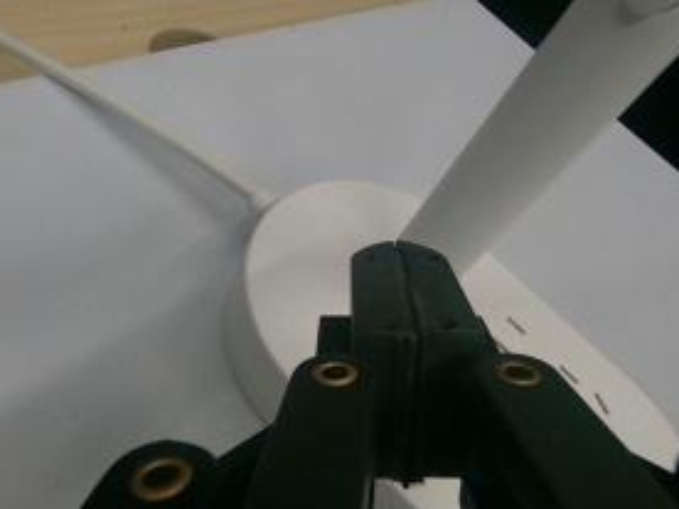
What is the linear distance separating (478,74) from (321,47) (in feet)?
0.374

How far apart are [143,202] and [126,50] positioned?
12.4 cm

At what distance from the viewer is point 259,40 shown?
28.5 centimetres

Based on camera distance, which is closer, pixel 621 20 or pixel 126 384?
pixel 621 20

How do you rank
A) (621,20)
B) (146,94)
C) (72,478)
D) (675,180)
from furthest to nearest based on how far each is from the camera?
(675,180) → (146,94) → (72,478) → (621,20)

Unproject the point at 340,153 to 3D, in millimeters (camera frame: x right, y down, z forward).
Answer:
(1, -48, 255)

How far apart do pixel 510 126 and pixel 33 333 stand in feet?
0.465

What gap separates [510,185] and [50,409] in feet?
0.439

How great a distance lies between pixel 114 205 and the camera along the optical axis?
191mm

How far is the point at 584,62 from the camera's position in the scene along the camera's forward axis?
9.9 centimetres

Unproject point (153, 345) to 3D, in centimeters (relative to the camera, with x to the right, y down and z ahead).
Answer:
(-5.8, 2.8, 16.6)

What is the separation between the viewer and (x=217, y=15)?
32.3cm

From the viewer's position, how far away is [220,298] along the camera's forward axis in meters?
0.184

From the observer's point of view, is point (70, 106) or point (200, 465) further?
point (70, 106)

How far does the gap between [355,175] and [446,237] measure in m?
0.115

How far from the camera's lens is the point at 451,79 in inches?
13.24

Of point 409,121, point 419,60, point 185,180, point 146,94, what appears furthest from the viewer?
point 419,60

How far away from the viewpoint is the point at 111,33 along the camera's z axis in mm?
279

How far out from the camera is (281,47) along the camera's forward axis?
11.35 inches

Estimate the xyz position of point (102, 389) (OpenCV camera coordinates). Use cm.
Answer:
(-6.8, 3.9, 15.3)

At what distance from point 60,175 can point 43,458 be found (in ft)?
0.323

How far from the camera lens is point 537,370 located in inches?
2.81

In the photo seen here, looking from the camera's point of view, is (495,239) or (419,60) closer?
(495,239)
